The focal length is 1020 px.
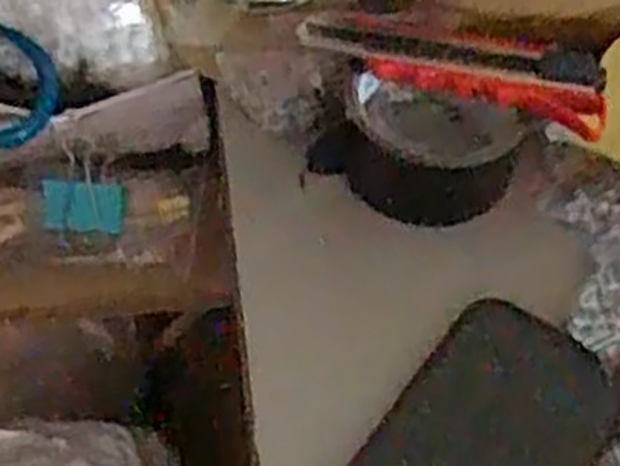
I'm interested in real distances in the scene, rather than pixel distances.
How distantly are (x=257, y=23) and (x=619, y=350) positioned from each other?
24.1 cm

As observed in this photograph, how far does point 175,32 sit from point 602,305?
0.860ft

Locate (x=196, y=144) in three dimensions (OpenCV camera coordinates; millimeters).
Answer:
(-64, -50, 589)

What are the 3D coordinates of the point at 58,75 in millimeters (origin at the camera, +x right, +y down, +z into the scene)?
(-137, -86, 570)

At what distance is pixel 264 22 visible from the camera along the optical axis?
52.2 cm

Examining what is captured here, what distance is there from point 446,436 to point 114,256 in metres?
0.230

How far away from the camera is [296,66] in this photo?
1.711ft

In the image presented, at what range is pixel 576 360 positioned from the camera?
449 mm

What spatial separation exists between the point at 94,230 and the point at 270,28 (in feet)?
0.481

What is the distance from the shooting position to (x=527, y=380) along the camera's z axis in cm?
44.0

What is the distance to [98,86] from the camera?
1.865 feet

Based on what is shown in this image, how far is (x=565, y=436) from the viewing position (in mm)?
427

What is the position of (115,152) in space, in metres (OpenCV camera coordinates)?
(-0.109, -0.045, 0.582)

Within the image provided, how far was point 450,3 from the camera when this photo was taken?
0.506m

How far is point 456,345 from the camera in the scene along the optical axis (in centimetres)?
45.3

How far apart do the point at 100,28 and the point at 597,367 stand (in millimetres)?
312

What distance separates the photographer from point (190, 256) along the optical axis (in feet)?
1.909
